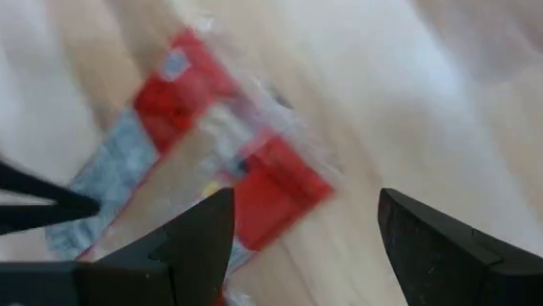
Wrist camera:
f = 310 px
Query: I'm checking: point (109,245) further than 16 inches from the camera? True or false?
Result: false
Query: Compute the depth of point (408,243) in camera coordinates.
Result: Around 8.5 centimetres.
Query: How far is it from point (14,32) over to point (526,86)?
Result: They're about 26.5 centimetres apart.
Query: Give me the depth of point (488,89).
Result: Looks like 10.5 centimetres.
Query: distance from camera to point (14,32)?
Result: Estimated at 19.2 centimetres.
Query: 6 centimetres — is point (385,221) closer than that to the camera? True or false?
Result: false
